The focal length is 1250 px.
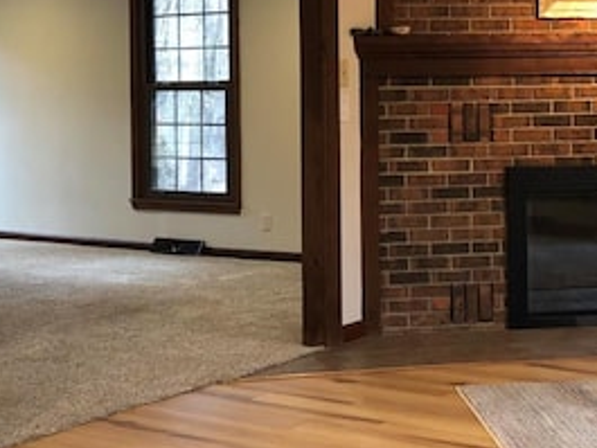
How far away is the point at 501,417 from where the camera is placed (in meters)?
4.49

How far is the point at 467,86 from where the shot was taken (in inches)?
237

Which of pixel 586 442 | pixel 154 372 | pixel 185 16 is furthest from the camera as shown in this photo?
pixel 185 16

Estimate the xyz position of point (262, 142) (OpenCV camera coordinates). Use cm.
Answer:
(-24, -56, 864)

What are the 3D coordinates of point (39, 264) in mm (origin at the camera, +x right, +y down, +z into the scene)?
(-1759, 273, 8734)

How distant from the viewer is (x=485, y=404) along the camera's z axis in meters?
4.69

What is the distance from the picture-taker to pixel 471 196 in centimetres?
608

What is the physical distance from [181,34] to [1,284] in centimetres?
235

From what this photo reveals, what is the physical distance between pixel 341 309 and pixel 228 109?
3.24 metres

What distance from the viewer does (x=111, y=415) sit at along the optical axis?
4.74 m

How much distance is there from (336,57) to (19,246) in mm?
4755

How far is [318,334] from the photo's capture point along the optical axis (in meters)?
5.82

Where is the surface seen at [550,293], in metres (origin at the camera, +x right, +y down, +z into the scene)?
(1.26, 0.35, 6.18)

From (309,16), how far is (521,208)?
4.66ft

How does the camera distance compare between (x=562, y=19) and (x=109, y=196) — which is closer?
(x=562, y=19)

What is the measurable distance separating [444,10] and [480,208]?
0.98m

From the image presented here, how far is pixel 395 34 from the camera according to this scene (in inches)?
229

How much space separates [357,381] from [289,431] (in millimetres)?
745

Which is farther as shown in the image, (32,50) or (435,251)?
(32,50)

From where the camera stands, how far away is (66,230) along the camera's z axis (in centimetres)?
990

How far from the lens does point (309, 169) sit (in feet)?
18.8

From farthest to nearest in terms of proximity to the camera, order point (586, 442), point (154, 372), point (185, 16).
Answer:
point (185, 16) > point (154, 372) > point (586, 442)
